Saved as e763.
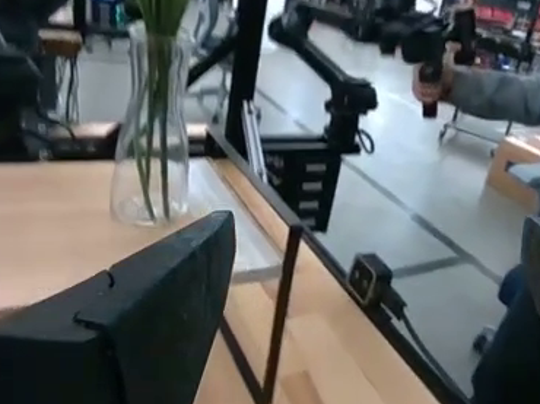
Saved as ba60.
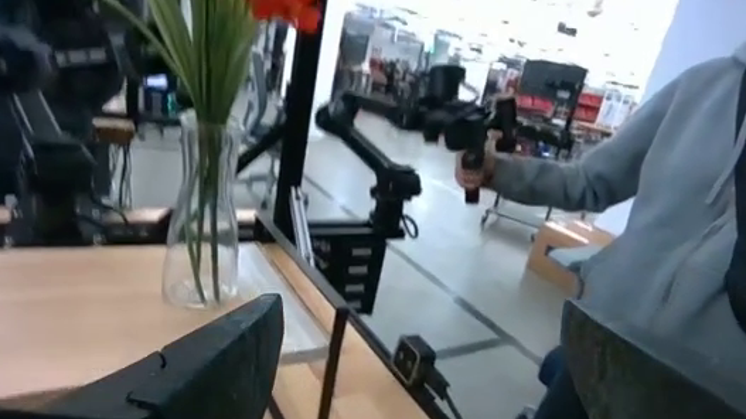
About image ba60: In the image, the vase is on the left.
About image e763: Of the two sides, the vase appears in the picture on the left.
